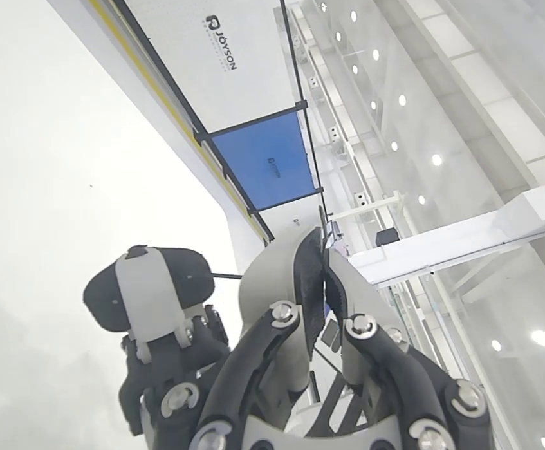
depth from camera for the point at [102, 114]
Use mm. 432mm
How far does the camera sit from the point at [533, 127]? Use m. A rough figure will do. 3.38m
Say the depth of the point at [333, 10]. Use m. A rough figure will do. 6.90m
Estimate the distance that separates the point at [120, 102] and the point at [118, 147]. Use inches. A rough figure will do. 4in
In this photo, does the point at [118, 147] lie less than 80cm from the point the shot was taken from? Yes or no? Yes
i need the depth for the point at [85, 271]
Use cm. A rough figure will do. 31cm
